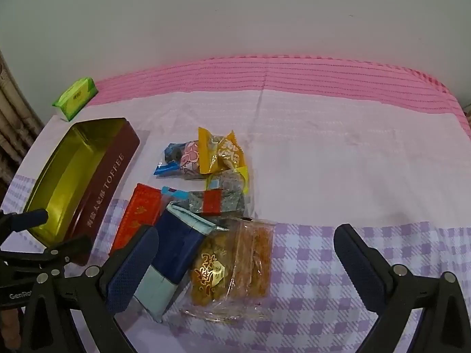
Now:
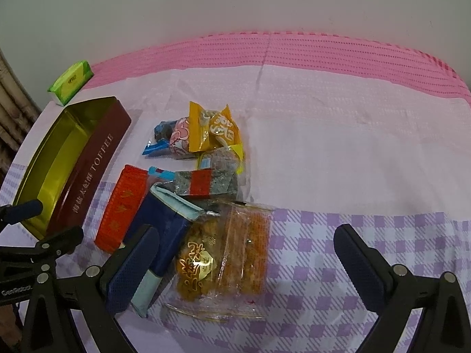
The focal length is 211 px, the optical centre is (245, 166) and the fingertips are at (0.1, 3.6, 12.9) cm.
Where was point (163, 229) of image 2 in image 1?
[179, 242]
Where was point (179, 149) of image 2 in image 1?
[189, 171]
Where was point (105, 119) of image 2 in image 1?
[116, 139]
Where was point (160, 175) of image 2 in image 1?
[173, 194]
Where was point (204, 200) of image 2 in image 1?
[215, 217]
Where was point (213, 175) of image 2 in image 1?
[223, 195]
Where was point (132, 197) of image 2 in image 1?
[145, 213]
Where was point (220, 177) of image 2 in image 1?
[229, 196]
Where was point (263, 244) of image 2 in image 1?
[267, 254]
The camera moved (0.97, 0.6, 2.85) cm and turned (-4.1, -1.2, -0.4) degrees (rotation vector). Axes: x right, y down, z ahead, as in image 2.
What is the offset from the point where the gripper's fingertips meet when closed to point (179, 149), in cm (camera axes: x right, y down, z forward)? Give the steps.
In image 1: (189, 171)
Lens distortion: small
Without the rotation = (189, 171) rotated by (4.1, 1.2, 0.4) degrees = (194, 156)
Shift in x = 194 − 179 = 15 px
Pixels from centre = 194 − 245 = -51 px
Depth = (focal length × move right − pixels from centre × move ahead) ÷ shift = (211 × 0.97 − (-51) × 2.85) ÷ 15 = (204.67 − (-145.35)) ÷ 15 = 350.02 ÷ 15 = 23.3 cm
Right of the camera ≈ -7.6 cm
Down from the camera ≈ -1.9 cm
From the fingertips = (right, down, depth) − fingertips = (-7.6, -1.9, 23.3) − (0.1, 3.6, 12.9) = (-7.7, -5.5, 10.4) cm
Between the fingers? no
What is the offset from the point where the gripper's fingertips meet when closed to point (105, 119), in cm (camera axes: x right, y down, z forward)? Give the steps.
In image 1: (116, 139)
Lens distortion: too large to triangulate
Estimated depth ≈ 24.1 cm
Right of the camera ≈ -19.4 cm
Down from the camera ≈ -6.5 cm
From the fingertips = (right, down, depth) − fingertips = (-19.4, -6.5, 24.1) − (0.1, 3.6, 12.9) = (-19.5, -10.1, 11.2) cm
Between the fingers? no
